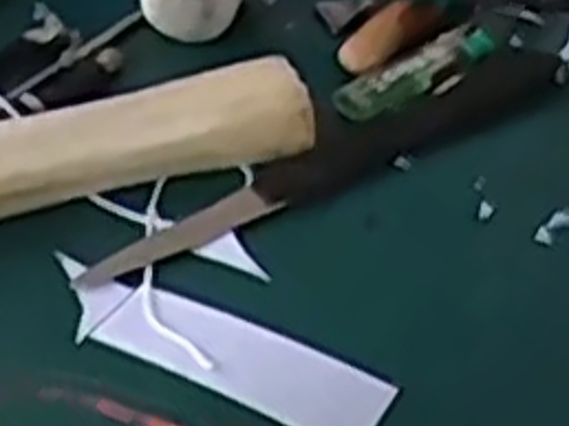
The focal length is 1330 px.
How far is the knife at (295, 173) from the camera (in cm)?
57.1
